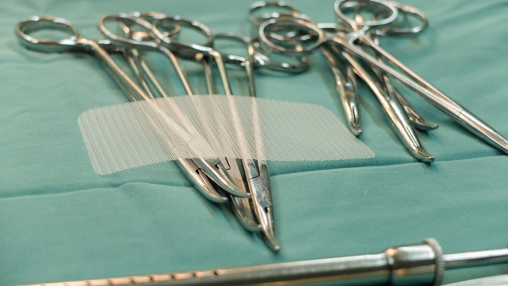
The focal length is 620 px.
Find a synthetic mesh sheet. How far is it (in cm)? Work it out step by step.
Position in the image: (214, 132)
Opposite edges: (82, 132), (368, 148)
Size in pixels = √((368 − 82)² + (148 − 132)²) = 286 px
Actual size ≈ 15.2 cm
Depth = focal length × actual size / size in pixels = 620 × 15.2 / 286 = 33.0 cm
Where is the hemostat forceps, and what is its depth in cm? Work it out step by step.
Position in the image: (259, 166)
Opposite edges: (253, 39), (275, 250)
Size in pixels = √((275 − 253)² + (250 − 39)²) = 212 px
Actual size ≈ 10.1 cm
Depth = focal length × actual size / size in pixels = 620 × 10.1 / 212 = 29.5 cm
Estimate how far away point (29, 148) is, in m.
0.316
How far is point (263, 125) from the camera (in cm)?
34.0
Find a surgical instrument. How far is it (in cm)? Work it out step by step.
Position in the image: (235, 174)
Opposite edges: (177, 21), (274, 249)
Size in pixels = √((274 − 177)² + (249 − 21)²) = 248 px
Actual size ≈ 11.3 cm
Depth = focal length × actual size / size in pixels = 620 × 11.3 / 248 = 28.2 cm
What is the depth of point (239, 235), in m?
0.280
